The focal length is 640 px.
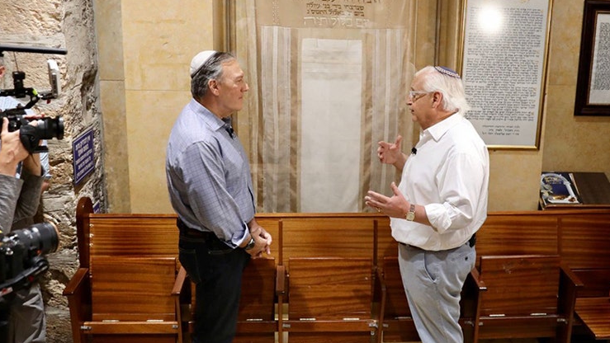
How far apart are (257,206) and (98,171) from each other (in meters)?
1.03

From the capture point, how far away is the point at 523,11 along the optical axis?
3.66m

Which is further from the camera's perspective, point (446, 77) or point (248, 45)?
point (248, 45)

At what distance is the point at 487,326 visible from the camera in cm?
365

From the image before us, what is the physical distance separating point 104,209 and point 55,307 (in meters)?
0.69

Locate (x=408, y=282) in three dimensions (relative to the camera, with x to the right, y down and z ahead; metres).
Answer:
(0.50, 0.53, 3.13)

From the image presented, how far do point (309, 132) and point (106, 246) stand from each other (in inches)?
54.2

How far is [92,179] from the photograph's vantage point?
4.00 meters

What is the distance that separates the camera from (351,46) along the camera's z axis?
13.0 feet

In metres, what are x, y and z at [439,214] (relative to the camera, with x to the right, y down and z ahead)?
(0.59, 0.19, 2.83)

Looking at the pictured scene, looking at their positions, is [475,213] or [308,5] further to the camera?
[308,5]

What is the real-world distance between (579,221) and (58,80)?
9.79ft

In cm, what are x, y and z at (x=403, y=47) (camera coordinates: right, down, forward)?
(61, -77, 395)

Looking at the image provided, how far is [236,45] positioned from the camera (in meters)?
4.01

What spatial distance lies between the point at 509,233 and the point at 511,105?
78 cm

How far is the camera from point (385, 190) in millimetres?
4154

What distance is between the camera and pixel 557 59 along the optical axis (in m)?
4.04

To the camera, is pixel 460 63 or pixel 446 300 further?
pixel 460 63

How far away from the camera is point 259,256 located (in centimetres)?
337

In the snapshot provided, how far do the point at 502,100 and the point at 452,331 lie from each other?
4.80 ft

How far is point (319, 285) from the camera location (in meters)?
3.46
